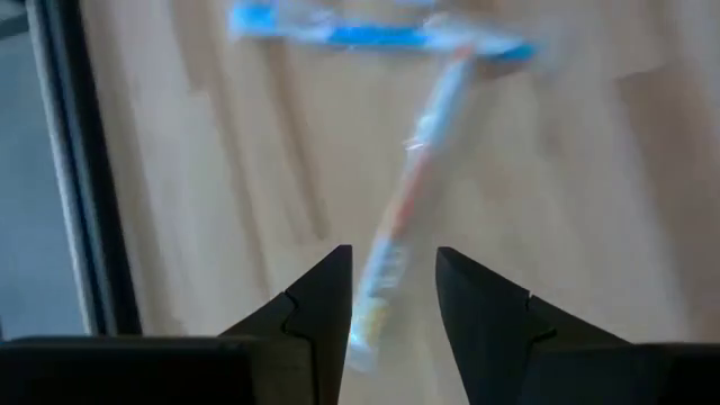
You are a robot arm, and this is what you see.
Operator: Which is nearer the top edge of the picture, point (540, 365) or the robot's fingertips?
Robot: The robot's fingertips are closer to the top edge than point (540, 365).
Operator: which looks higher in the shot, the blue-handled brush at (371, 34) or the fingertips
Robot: The blue-handled brush at (371, 34) is higher in the shot.
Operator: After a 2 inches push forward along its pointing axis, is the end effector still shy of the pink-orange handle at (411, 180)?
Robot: yep
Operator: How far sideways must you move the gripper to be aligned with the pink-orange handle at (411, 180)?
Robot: Looks like 0.7 inches right.
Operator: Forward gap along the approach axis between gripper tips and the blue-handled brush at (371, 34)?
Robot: Approximately 5.6 inches.
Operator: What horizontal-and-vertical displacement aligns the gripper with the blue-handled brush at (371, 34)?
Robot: Move 0.2 inches left and 3.1 inches up.
